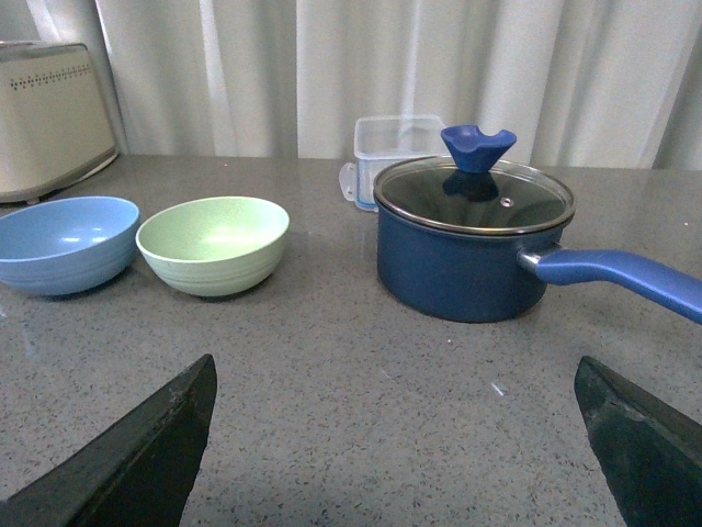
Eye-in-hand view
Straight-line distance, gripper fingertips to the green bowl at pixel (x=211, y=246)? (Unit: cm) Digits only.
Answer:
37.2
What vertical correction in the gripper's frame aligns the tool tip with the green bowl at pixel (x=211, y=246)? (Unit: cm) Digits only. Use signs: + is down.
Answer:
13.0
